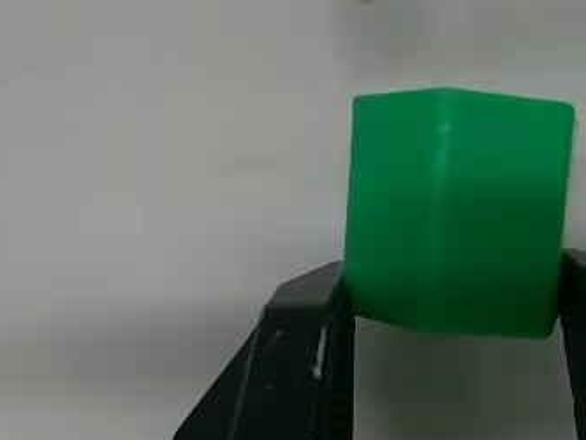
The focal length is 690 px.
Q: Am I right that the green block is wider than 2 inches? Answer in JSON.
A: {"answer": false}
